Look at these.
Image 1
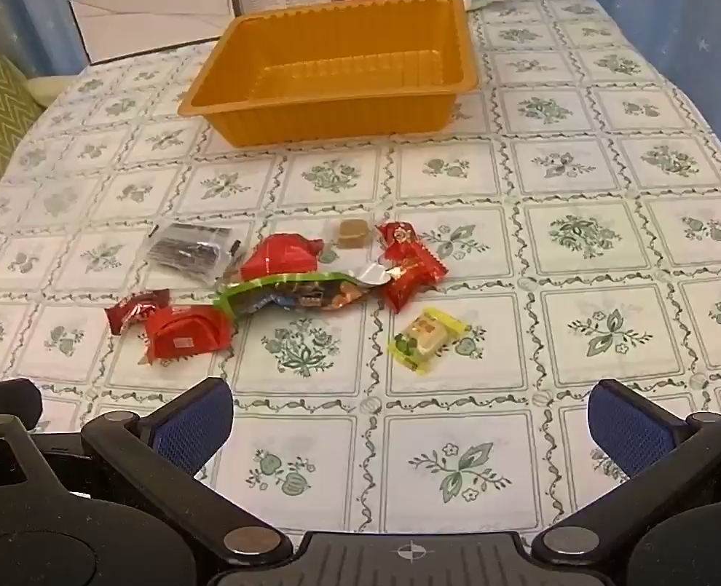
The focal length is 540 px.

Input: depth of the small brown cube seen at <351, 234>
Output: The distance between the lens and the small brown cube seen at <351, 234> is 400mm.
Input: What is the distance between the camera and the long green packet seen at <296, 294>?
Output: Looking through the camera, the long green packet seen at <296, 294> is about 355mm away.
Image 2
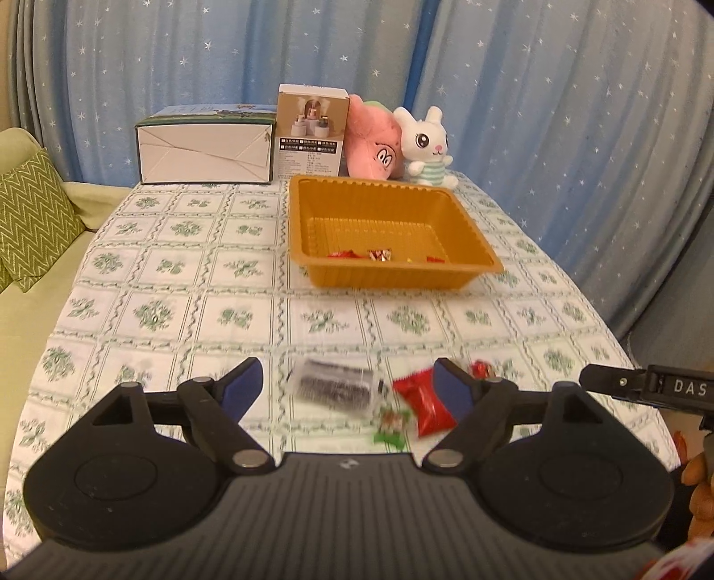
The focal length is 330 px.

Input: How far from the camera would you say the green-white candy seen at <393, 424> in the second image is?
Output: As far as I can tell, the green-white candy seen at <393, 424> in the second image is 272mm from the camera.
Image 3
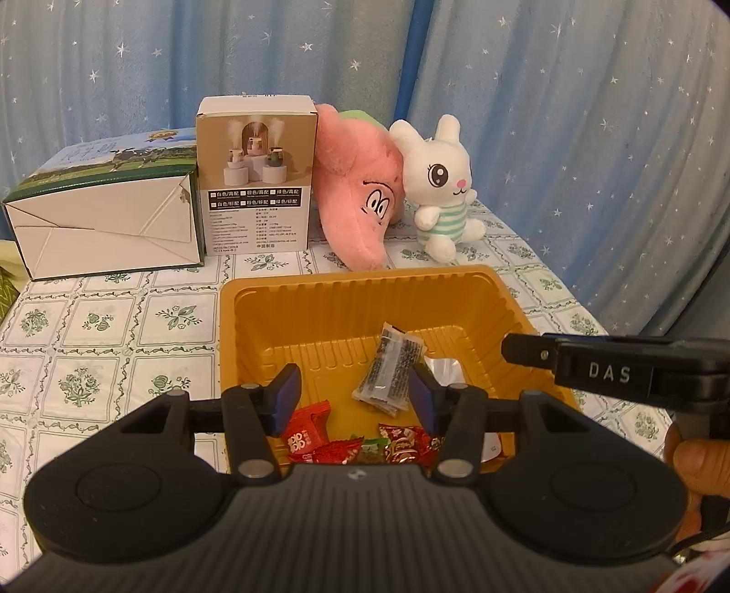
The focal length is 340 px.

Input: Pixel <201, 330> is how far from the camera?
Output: The distance between the lens and pixel <201, 330> is 313mm.
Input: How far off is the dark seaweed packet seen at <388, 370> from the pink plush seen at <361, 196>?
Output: As the crow flies, the pink plush seen at <361, 196> to the dark seaweed packet seen at <388, 370> is 224mm.
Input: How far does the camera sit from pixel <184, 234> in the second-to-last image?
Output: Pixel <184, 234> in the second-to-last image lies at roughly 446mm from the camera.
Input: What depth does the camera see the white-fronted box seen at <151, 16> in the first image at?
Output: Seen from the camera, the white-fronted box seen at <151, 16> in the first image lies at a depth of 683mm.
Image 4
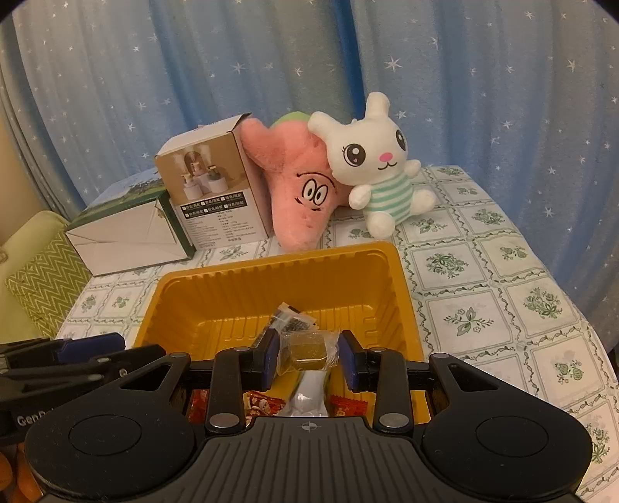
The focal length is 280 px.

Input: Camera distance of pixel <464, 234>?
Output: The scene depth at pixel <464, 234> is 361mm.
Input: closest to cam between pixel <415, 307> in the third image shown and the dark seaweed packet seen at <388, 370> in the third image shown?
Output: From the camera's viewpoint, the closer of pixel <415, 307> in the third image shown and the dark seaweed packet seen at <388, 370> in the third image shown is the dark seaweed packet seen at <388, 370> in the third image shown.
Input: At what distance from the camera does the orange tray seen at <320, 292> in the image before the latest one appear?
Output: The orange tray seen at <320, 292> in the image before the latest one is at a depth of 293mm.
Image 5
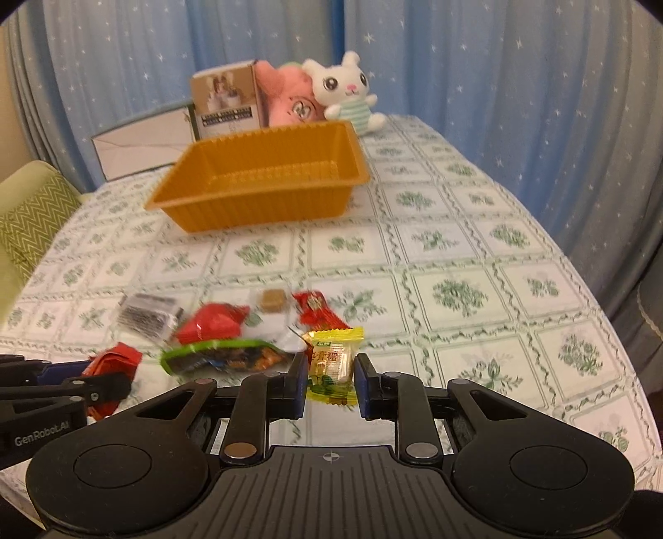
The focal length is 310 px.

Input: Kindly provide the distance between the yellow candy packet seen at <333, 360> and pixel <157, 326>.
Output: Measured in 3D, the distance from the yellow candy packet seen at <333, 360> to pixel <157, 326> is 190mm.
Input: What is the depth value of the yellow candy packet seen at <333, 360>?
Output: The yellow candy packet seen at <333, 360> sits 142mm from the camera.
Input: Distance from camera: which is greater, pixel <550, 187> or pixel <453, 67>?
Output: In terms of distance to the camera, between pixel <550, 187> and pixel <453, 67> the larger belongs to pixel <550, 187>.
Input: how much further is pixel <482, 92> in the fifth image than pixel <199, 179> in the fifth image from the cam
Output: The range offset of pixel <482, 92> in the fifth image beyond pixel <199, 179> in the fifth image is 202mm.
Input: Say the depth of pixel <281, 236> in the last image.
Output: As far as I can tell, pixel <281, 236> in the last image is 353mm from the camera.
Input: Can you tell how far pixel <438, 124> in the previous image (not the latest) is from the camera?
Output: The distance between the lens and pixel <438, 124> in the previous image (not the latest) is 468mm.
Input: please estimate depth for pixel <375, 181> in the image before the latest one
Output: Relative to the camera, pixel <375, 181> in the image before the latest one sits at a depth of 354mm.
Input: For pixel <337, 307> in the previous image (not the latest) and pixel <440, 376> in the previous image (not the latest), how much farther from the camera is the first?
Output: Relative to pixel <440, 376> in the previous image (not the latest), pixel <337, 307> in the previous image (not the latest) is further back by 239mm.
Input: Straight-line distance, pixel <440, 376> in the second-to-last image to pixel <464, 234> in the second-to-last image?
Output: As the crow flies, pixel <440, 376> in the second-to-last image to pixel <464, 234> in the second-to-last image is 347mm.
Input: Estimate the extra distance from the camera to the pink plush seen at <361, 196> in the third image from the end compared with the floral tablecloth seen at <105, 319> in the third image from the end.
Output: The distance from the camera to the pink plush seen at <361, 196> in the third image from the end exceeds that to the floral tablecloth seen at <105, 319> in the third image from the end by 117mm.
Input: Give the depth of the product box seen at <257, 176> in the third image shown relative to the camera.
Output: Looking through the camera, the product box seen at <257, 176> in the third image shown is about 355mm away.
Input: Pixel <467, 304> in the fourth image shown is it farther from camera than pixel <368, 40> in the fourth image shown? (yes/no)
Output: no
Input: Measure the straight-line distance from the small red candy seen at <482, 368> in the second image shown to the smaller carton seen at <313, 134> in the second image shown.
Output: The 3D distance between the small red candy seen at <482, 368> in the second image shown and the smaller carton seen at <313, 134> in the second image shown comes to 494mm.
